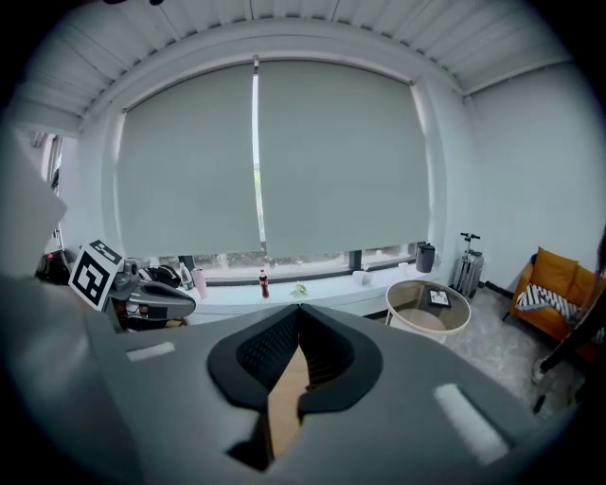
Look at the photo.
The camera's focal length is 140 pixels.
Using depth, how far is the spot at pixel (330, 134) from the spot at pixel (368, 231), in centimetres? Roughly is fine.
89

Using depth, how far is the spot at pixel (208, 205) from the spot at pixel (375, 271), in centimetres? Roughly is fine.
169

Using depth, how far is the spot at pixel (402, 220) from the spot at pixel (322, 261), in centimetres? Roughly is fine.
91

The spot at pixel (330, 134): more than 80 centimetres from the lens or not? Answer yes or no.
Yes

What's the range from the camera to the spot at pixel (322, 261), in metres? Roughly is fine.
1.43

